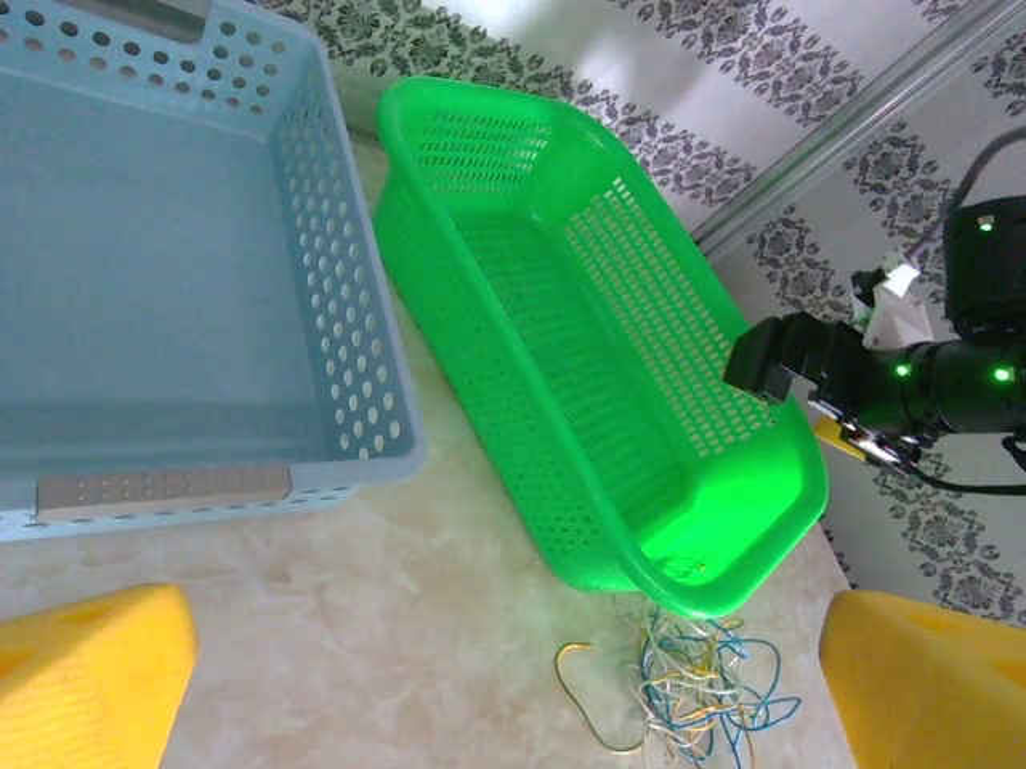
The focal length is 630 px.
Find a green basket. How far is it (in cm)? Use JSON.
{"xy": [579, 324], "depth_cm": 53.9}
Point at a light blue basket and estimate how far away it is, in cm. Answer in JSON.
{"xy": [201, 353], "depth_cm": 32.8}
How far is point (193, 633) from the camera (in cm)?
9.7
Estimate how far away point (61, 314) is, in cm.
29.7
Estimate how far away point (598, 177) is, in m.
0.558
